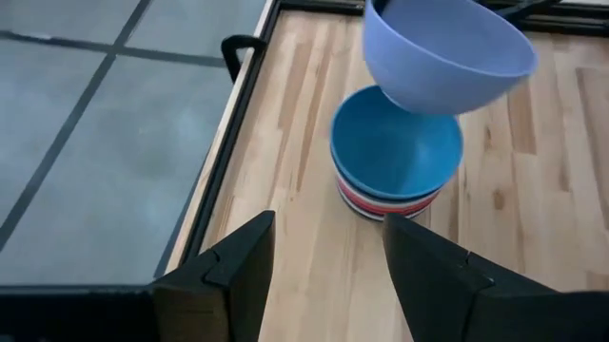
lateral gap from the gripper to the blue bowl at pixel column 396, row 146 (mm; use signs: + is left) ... -110
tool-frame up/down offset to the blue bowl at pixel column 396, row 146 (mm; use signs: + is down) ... 53
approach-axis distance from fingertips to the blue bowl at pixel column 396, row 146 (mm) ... 308
